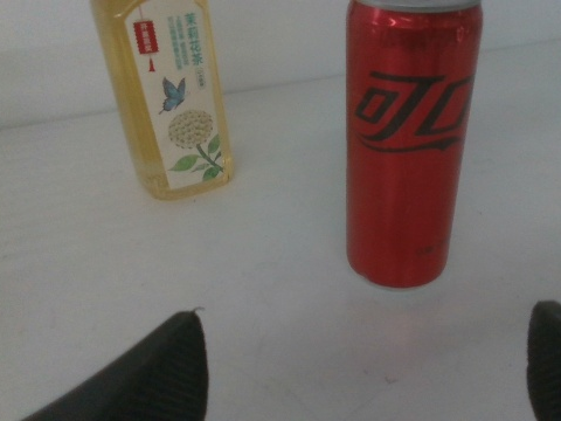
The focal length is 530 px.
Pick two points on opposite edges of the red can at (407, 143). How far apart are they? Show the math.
Real size ≈ 5.4 cm
Opposite edges: (347, 143), (463, 143)
Apparent size = 463 - 347 = 116 px
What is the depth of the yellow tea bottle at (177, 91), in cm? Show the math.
Real size ≈ 6.0 cm
Opposite edges: (117, 102), (219, 85)
Apparent size = sqrt((219 - 117)^2 + (102 - 85)^2) = 103 px
Depth = focal length * real size / apparent size = 530 * 6.0 / 103 = 30.9 cm
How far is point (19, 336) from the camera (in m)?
0.259
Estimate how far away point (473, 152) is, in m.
0.406
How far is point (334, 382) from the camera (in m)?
0.236
